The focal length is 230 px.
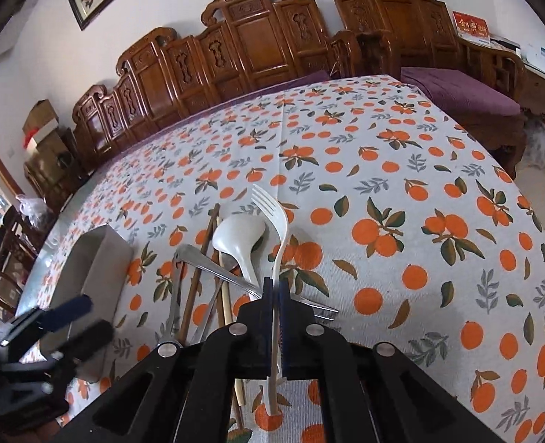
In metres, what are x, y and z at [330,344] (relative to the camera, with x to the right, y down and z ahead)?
(0.020, 0.042, 0.067)

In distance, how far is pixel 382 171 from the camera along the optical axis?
0.227m

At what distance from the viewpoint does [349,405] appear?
41mm

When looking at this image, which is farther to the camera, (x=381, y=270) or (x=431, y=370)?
(x=381, y=270)

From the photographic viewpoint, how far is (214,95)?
3.697 ft

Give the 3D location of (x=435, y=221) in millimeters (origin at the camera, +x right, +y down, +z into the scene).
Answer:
(147, -2, 165)

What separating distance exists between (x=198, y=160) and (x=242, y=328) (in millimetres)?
374

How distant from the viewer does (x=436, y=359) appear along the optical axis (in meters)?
0.098

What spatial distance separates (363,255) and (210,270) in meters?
0.140

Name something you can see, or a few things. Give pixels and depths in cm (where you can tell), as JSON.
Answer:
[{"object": "white plastic fork", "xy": [273, 220]}, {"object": "white spoon", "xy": [240, 239], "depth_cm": 19.9}]

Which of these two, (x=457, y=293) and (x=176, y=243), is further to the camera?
(x=176, y=243)

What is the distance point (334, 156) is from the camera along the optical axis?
10.63 inches

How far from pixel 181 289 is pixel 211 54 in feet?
4.270

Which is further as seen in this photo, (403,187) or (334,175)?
(334,175)

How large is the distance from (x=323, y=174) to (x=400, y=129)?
0.493 feet

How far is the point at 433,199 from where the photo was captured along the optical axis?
0.591 ft

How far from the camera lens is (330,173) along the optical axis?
0.822 ft

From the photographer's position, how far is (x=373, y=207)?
19.9 centimetres
